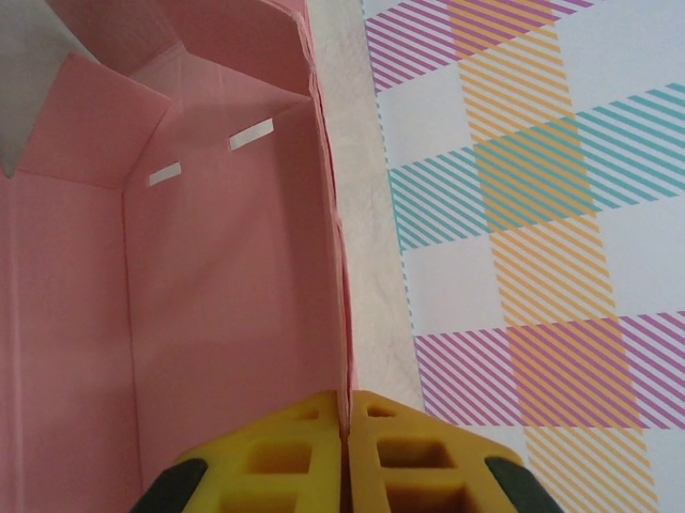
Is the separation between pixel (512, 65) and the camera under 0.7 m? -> yes
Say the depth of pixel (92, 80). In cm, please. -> 13.9 cm
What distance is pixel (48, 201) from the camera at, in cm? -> 14.8 cm
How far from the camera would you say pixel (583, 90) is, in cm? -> 35.0 cm
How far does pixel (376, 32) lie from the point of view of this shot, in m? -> 0.449 m
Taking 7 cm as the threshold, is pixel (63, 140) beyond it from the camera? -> yes
